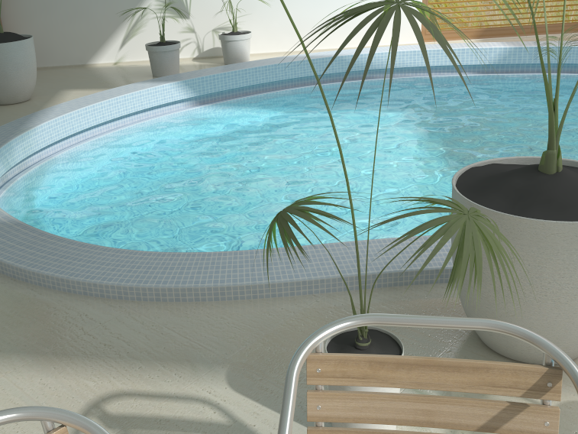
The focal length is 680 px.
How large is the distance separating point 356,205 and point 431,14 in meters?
3.02

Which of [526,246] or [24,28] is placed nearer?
[526,246]

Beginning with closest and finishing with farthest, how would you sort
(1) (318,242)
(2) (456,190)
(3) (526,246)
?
(3) (526,246), (2) (456,190), (1) (318,242)

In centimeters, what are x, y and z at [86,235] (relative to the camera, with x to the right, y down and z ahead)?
(-134, 12, 442)

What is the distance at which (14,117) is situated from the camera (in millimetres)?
6371

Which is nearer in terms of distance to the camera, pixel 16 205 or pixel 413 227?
pixel 413 227

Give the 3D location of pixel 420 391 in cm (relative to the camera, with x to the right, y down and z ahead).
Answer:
(47, 62, 247)

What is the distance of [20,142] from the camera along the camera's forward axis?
551 centimetres

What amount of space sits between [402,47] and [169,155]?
12.5 ft

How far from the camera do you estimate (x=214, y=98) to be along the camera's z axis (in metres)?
7.66

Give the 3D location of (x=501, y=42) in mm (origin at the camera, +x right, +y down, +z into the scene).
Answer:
(2610, -2151, 8424)

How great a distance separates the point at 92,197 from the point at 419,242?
271 centimetres

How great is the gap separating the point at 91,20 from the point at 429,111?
450cm

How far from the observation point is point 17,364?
2.68m

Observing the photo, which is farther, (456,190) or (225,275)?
(225,275)

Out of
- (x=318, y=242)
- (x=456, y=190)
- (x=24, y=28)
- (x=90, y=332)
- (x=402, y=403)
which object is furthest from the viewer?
(x=24, y=28)

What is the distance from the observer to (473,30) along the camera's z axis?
30.0 ft

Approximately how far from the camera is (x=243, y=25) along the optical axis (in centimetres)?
869

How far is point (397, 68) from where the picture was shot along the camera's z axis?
27.6 feet

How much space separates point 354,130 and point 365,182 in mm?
1399

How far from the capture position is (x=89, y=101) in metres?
6.50

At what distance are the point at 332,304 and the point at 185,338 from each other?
672 mm

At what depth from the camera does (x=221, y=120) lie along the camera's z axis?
692 centimetres
